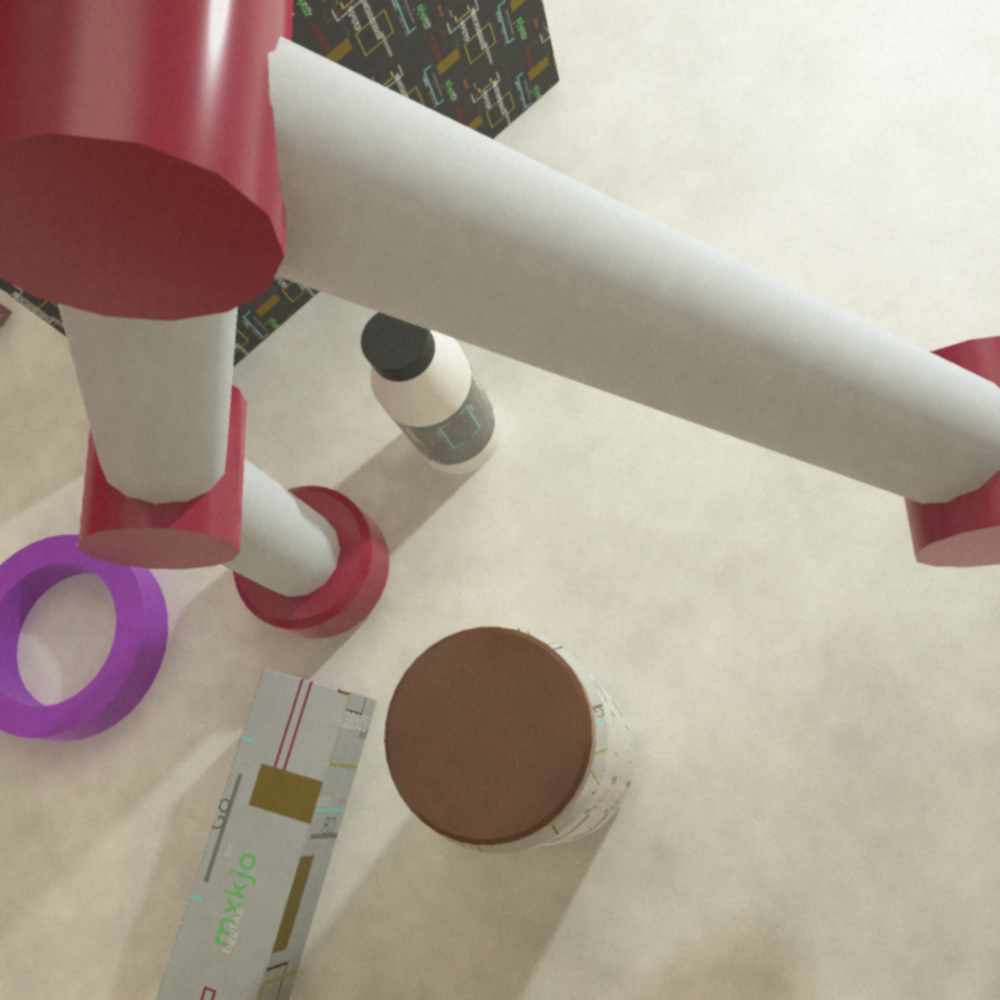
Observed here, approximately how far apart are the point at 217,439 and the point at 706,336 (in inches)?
6.33

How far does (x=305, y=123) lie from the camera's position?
6.89 inches

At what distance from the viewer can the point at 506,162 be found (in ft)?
0.66

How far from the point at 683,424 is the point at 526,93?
0.22 metres

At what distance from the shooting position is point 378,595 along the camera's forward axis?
1.616 ft

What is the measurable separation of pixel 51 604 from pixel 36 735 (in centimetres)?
8.0

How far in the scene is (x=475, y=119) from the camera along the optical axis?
0.55 m

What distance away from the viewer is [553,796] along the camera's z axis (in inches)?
12.32

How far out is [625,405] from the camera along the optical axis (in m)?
0.50

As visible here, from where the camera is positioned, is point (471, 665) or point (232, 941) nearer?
point (471, 665)

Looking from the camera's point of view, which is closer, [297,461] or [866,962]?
[866,962]

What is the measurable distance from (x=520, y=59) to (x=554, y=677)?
374mm

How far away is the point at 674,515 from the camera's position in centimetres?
48.1

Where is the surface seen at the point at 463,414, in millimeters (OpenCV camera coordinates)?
(-17, -40, 455)

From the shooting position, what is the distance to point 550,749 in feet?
1.04

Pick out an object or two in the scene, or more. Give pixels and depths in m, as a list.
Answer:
- bottle (431, 393): 0.430 m

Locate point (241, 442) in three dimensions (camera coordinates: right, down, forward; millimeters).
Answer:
(-99, -22, 369)

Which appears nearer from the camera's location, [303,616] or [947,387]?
[947,387]
